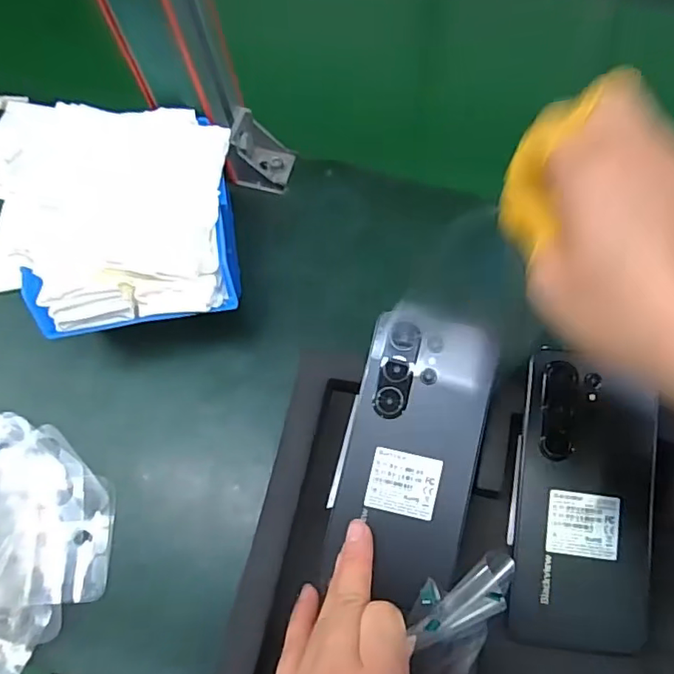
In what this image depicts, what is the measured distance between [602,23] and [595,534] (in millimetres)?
2337

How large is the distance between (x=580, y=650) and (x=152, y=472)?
11.04 inches

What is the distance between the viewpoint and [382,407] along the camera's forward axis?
32.6 centimetres

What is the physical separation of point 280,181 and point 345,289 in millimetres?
100

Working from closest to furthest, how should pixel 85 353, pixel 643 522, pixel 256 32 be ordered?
1. pixel 643 522
2. pixel 85 353
3. pixel 256 32

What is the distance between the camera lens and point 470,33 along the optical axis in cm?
144.3

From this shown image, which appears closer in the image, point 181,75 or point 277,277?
point 181,75

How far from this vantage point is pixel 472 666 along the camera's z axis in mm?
268

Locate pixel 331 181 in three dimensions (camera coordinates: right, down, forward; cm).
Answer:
(-0.1, -12.0, 45.2)

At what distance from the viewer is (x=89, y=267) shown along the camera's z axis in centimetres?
34.9

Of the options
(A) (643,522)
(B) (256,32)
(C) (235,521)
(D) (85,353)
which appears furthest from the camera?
(B) (256,32)

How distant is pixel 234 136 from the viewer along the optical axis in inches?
17.05

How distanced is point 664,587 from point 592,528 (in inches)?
2.18

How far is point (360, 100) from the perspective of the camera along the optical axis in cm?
147.3

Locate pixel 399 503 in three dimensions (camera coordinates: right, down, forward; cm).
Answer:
(3.7, 9.8, 31.2)

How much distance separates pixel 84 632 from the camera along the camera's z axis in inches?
12.73

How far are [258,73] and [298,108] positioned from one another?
12.4 cm

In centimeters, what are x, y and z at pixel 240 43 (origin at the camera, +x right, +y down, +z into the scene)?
(-20.1, -63.3, 131.1)

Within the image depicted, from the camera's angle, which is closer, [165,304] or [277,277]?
[165,304]

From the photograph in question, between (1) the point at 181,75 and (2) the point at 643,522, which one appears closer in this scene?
(2) the point at 643,522

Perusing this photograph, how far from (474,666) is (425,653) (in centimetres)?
2.7

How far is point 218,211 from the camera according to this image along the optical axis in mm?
366

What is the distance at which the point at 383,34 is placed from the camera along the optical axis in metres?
1.379
